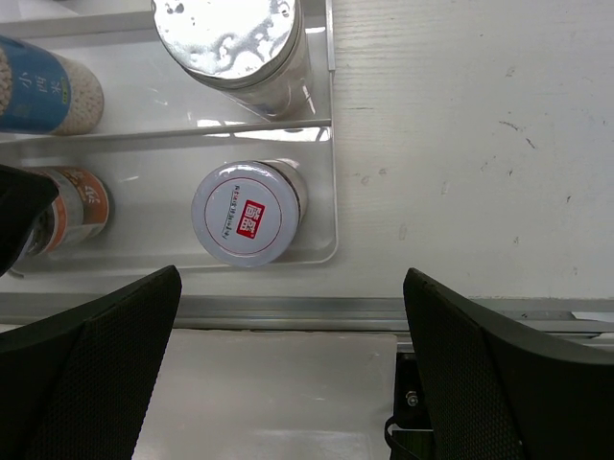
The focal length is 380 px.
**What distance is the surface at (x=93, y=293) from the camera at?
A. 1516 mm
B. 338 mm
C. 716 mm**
B

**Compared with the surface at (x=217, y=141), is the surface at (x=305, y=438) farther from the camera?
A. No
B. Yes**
B

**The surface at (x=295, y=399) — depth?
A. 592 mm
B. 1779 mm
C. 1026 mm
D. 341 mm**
D

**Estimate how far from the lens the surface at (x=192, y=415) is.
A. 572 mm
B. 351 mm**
B

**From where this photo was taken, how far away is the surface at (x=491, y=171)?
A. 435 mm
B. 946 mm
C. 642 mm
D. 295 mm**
D

